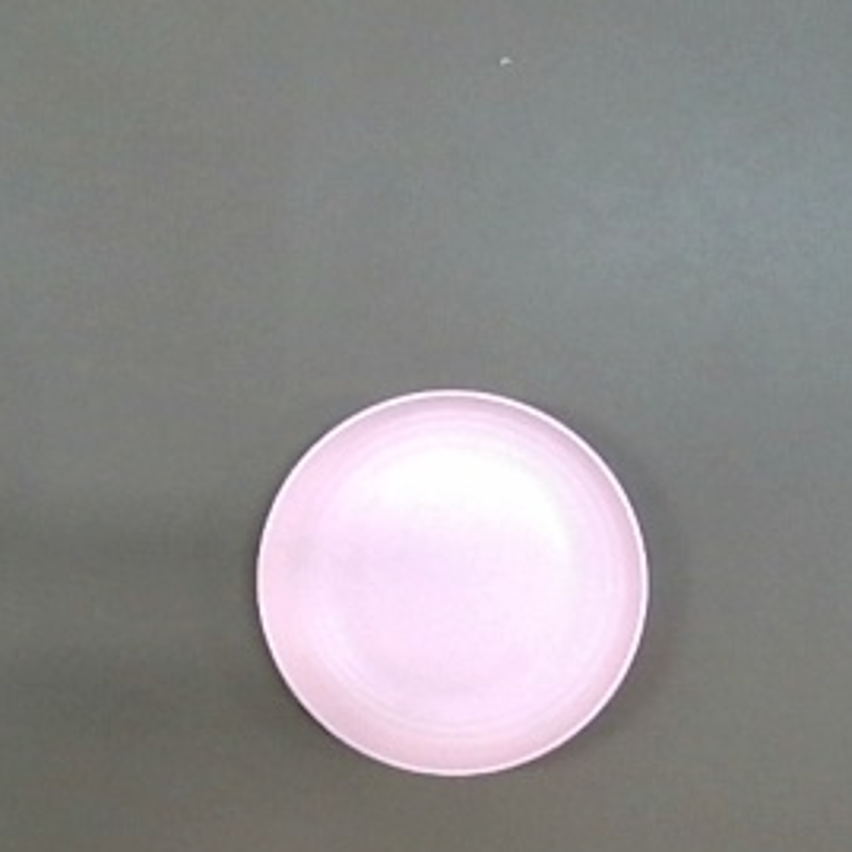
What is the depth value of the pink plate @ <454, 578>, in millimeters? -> 631
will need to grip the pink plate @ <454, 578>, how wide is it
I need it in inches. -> 7.8
